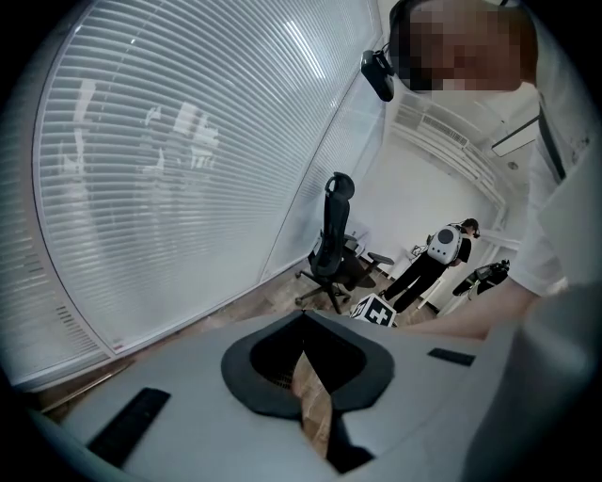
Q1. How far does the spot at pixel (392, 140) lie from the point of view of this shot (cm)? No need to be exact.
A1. approx. 234cm

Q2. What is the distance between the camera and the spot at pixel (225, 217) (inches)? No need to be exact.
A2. approx. 22in

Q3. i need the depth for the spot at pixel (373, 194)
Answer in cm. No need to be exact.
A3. approx. 269cm

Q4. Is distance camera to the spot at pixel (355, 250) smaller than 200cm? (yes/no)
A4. no

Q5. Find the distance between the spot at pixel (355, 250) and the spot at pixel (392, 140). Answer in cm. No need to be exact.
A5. approx. 250cm

